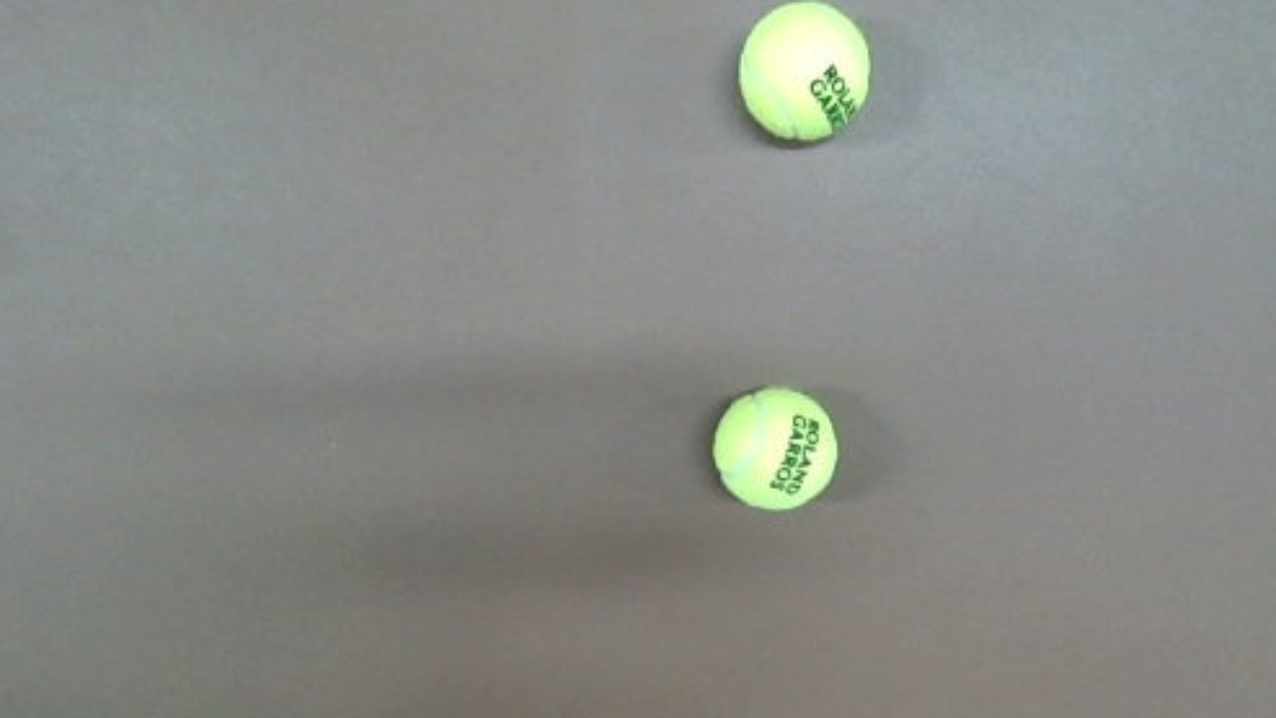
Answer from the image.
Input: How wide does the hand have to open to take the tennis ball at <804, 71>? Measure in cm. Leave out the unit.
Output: 6.6
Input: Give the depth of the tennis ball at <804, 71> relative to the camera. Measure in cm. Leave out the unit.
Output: 49.8
